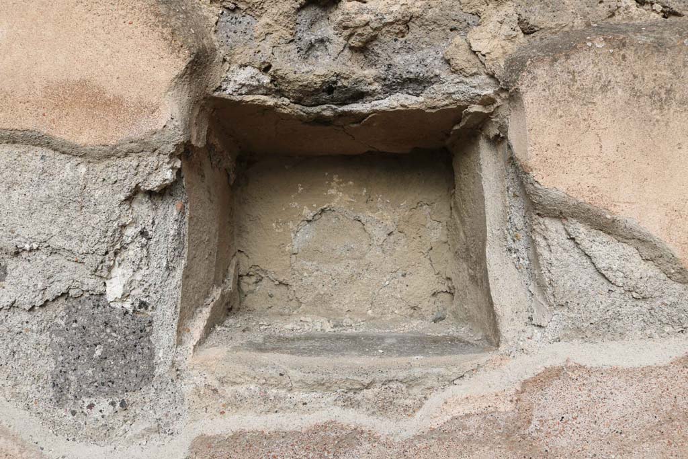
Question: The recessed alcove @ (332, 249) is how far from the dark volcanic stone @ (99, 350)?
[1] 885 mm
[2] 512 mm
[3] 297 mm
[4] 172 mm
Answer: [3]

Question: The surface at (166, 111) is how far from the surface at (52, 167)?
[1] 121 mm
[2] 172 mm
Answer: [1]

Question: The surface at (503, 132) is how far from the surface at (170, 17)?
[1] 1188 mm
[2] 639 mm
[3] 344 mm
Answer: [3]

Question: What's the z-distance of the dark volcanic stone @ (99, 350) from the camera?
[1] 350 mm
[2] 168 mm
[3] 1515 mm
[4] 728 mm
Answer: [4]

